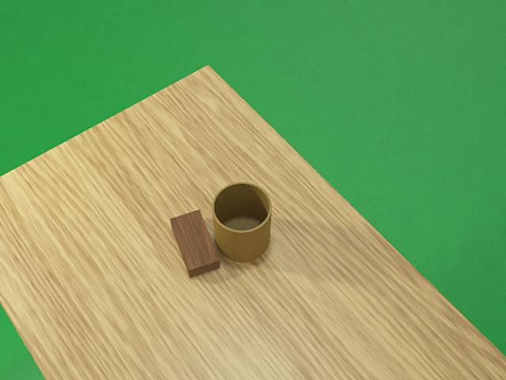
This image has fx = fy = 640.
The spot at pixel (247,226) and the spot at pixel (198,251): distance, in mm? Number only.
95
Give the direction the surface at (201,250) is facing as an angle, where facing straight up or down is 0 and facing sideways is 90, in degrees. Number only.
0
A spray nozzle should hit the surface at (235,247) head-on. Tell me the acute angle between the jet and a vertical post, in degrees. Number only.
90
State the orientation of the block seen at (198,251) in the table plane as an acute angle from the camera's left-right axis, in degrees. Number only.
69
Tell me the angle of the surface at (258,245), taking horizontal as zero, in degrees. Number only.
89
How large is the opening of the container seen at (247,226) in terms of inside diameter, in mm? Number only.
83
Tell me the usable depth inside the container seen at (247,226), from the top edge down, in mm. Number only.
89
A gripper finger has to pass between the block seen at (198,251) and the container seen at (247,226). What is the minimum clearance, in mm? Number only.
7
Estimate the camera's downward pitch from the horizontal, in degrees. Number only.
56
